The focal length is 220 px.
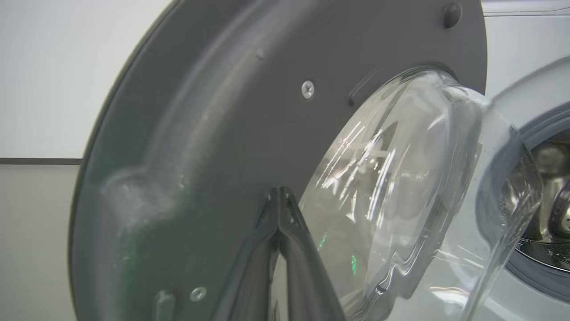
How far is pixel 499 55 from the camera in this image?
0.287 metres

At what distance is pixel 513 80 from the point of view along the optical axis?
279mm

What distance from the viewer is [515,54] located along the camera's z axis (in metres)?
0.276

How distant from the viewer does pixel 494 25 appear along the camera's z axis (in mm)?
287

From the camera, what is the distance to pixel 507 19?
0.278 m
